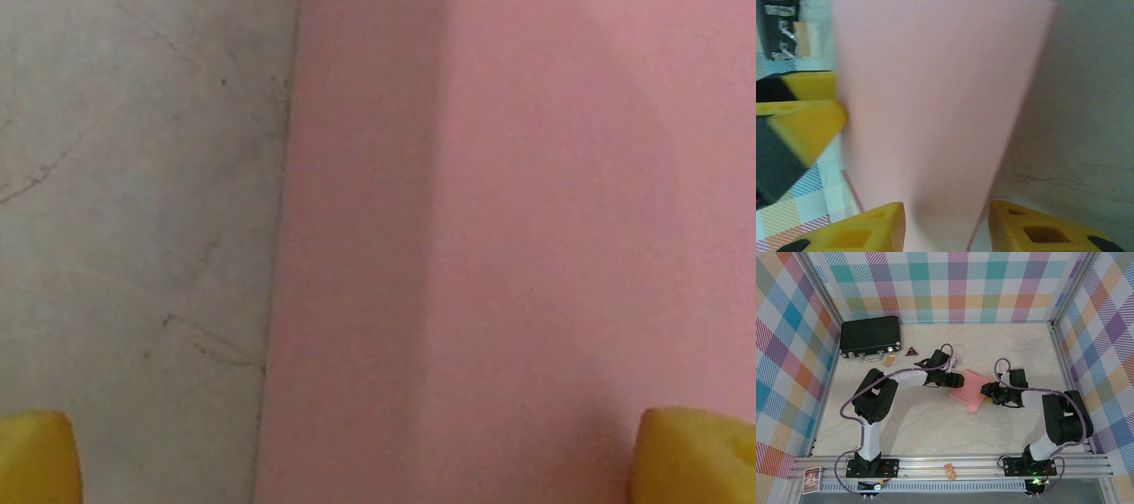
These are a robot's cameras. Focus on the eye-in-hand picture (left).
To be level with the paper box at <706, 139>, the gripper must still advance 2.7 cm.
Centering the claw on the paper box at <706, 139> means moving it 4.2 cm right and 2.3 cm up.
